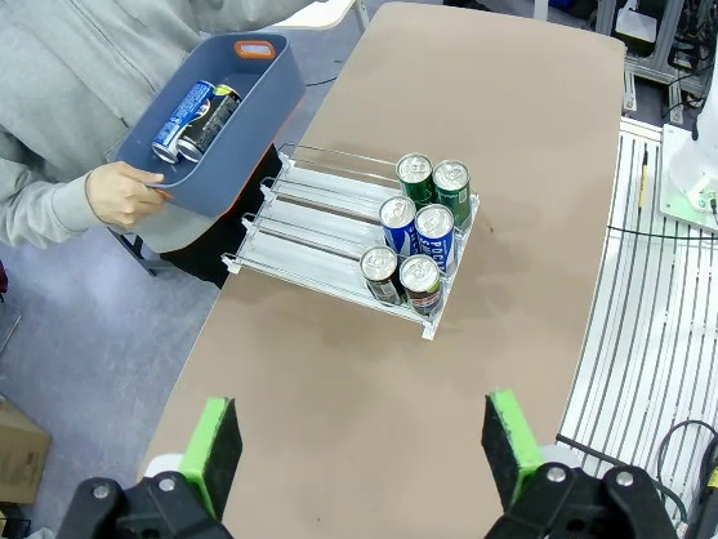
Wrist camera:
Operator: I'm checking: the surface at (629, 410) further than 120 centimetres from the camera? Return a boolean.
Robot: false
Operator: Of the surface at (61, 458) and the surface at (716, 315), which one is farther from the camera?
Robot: the surface at (61, 458)
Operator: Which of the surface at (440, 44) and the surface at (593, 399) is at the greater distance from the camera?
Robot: the surface at (440, 44)
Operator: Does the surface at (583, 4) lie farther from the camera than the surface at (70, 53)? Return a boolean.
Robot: true
